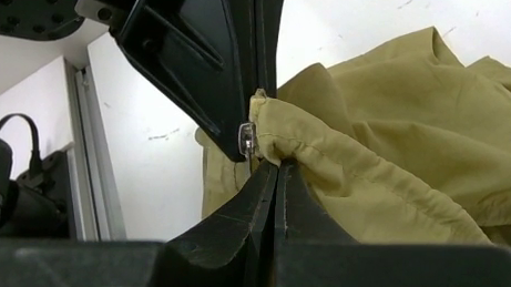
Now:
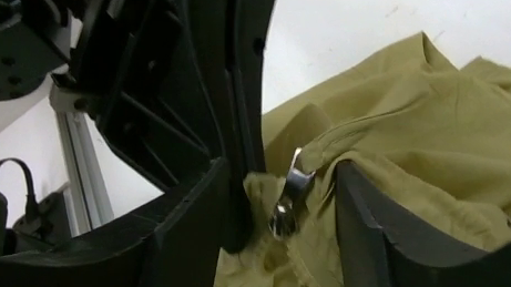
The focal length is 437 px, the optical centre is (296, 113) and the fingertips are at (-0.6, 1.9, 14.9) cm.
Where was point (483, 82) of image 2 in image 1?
[488, 80]
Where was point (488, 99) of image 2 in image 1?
[490, 95]
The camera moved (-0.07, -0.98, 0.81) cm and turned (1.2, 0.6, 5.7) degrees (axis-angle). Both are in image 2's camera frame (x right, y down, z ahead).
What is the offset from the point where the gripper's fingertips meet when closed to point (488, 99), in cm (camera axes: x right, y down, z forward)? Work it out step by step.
In image 1: (490, 95)
Lens distortion: small
Corrected for the turn = (490, 95) rotated by (-1.2, -0.6, -5.7) degrees = (482, 85)
Parallax in y = 85 - 99 = -14 px
Pixels from centre = 85 - 113 = -28 px
Depth = (focal length * move down - pixels from centre * move ahead) / parallax = (437 * (-0.98) - (-28) * 0.81) / (-14) = (-428.26 - (-22.68)) / (-14) = -405.58 / (-14) = 29.0 cm
Right of the camera = (x - centre x) * depth / focal length = (488 - 296) * 29.0 / 437 = 12.7 cm
Down from the camera = (y - centre y) * depth / focal length = (99 - 113) * 29.0 / 437 = -0.9 cm
Offset = (right, down, depth) - fingertips = (12.7, -0.9, 29.0) - (-0.6, 1.9, 14.9) = (13.3, -2.8, 14.1) cm
Between the fingers? no
